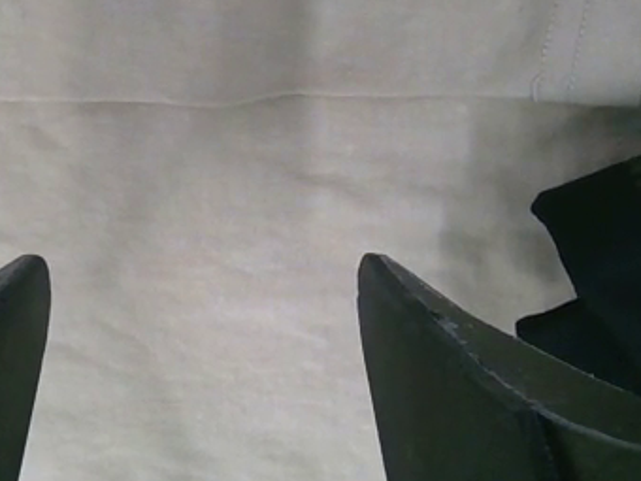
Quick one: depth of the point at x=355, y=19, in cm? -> 18.1 cm.
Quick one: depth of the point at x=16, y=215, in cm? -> 19.9 cm.
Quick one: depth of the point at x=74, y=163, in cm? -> 19.3 cm.
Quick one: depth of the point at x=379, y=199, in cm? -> 20.7 cm.
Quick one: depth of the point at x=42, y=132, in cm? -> 18.7 cm.
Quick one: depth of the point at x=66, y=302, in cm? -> 21.5 cm.
